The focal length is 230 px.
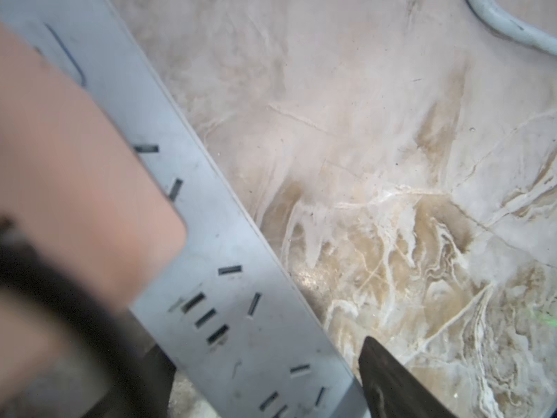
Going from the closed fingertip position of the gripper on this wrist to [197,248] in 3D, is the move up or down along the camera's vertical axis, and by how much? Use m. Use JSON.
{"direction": "up", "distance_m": 0.042}

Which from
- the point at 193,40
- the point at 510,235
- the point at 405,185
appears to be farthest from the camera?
the point at 510,235

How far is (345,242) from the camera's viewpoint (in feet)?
0.383

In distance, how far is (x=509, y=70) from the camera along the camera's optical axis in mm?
148

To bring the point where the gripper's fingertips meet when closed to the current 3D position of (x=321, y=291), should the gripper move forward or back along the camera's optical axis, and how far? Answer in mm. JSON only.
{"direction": "forward", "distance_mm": 19}

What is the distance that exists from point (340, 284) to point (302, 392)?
46 millimetres

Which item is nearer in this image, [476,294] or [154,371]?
[154,371]

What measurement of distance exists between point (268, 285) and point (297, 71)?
0.290 ft

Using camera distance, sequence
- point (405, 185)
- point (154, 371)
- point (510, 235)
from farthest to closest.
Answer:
point (510, 235) > point (405, 185) > point (154, 371)

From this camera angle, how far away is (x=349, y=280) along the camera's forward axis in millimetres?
117

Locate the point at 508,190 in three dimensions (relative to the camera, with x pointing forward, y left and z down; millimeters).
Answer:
(150, -139, -11)

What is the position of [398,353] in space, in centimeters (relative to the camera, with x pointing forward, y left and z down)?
(12.7, -6.4, 7.3)

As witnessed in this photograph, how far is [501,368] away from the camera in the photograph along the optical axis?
0.491 feet

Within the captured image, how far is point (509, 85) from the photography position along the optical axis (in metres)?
0.149

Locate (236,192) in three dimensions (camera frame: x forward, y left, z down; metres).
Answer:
(0.100, 0.018, -0.006)

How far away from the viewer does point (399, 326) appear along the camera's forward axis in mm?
127

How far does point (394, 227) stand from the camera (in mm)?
126

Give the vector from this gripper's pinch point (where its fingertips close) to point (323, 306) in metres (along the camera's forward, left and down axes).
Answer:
(0.020, -0.027, -0.009)

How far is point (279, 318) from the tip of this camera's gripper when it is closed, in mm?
19

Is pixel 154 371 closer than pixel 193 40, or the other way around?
pixel 154 371

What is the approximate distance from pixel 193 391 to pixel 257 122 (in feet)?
0.366

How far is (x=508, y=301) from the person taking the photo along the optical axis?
0.496ft

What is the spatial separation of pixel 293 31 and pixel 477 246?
0.150 m

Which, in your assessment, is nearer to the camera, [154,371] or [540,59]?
[154,371]

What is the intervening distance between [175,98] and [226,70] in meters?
0.024

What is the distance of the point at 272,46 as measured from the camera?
4.14 inches

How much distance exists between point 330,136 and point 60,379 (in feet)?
0.472
